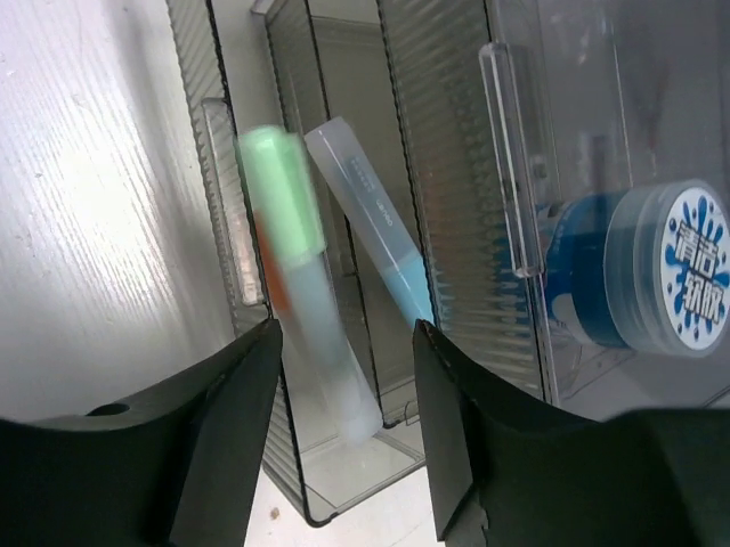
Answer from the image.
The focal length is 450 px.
| lens-to-organizer @ [456, 171] distance | 16 cm. |
